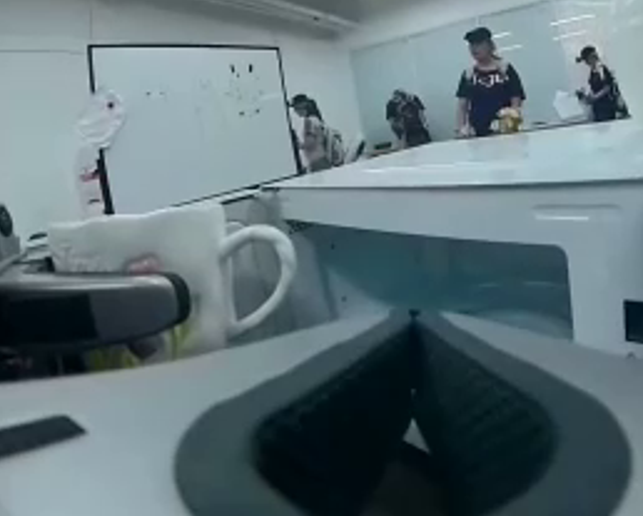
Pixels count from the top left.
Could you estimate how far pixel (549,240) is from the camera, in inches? 6.3 inches
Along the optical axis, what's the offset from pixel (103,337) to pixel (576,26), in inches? 121.4 inches
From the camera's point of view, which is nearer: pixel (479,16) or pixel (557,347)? pixel (557,347)
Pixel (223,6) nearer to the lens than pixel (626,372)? no
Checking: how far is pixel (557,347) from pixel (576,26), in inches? 202.5 inches
